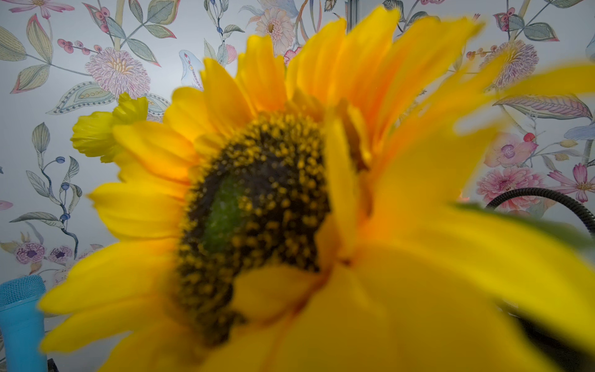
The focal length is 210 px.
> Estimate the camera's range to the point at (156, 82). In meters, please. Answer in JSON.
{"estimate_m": 0.485}
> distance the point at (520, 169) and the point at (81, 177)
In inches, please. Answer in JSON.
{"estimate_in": 39.7}
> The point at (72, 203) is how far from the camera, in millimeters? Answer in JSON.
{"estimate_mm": 421}
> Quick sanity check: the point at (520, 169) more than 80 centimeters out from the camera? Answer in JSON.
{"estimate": false}
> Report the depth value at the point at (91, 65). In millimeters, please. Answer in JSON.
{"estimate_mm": 418}
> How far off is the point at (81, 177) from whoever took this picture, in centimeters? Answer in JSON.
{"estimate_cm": 42.6}
